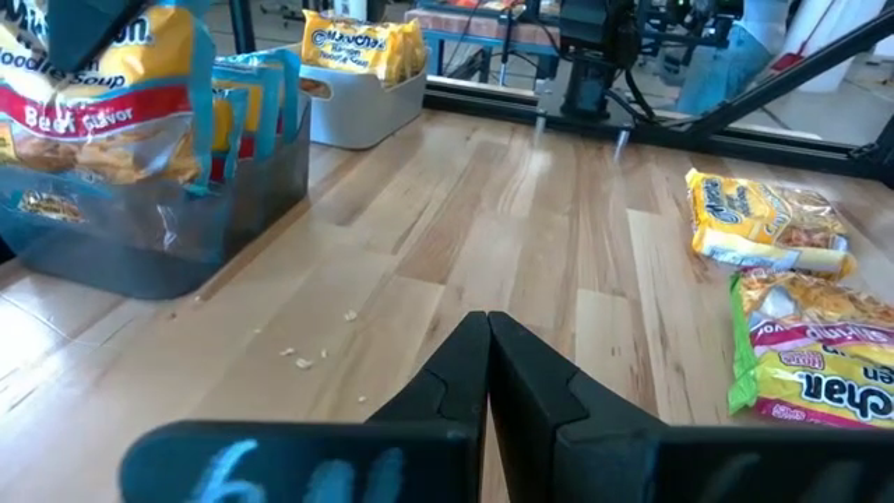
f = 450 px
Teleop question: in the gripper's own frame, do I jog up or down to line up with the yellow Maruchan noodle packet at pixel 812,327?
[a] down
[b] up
a
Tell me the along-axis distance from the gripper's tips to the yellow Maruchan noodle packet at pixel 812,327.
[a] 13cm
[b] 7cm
a
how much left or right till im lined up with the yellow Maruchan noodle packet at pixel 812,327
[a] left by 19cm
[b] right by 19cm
b
